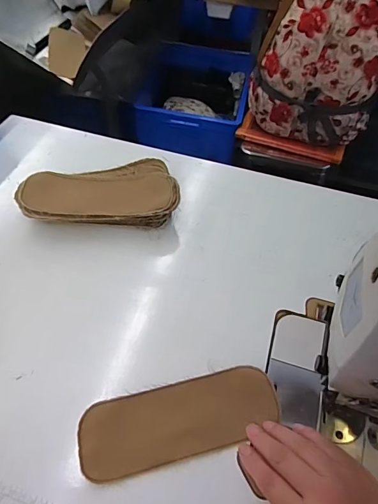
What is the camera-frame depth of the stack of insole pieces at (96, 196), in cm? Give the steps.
Edges: (14, 192), (179, 192)
Physical size across the line of sight ~ 23.0 cm
Apparent size = 179 - 14 = 165 px
Focal length ~ 370 px
Distance = focal length * physical size / apparent size = 370 * 23.0 / 165 = 51.6 cm
